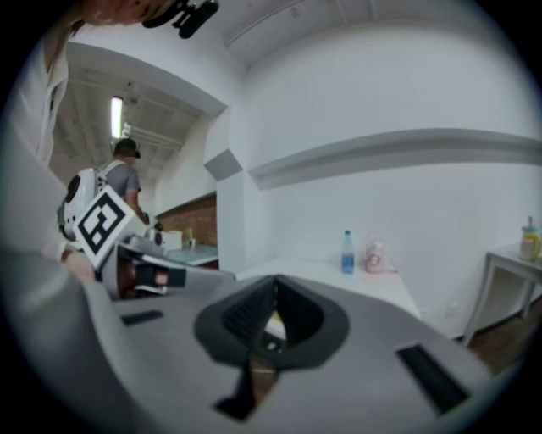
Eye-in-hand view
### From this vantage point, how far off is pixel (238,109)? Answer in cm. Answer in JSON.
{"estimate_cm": 95.8}

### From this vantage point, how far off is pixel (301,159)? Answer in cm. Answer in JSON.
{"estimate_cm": 84.4}

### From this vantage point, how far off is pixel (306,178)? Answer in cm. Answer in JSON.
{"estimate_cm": 86.8}

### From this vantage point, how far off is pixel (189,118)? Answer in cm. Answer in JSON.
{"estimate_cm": 196.6}

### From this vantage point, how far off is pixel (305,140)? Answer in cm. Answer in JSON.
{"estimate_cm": 71.3}

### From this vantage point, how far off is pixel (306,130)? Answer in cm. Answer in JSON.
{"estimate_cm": 70.9}

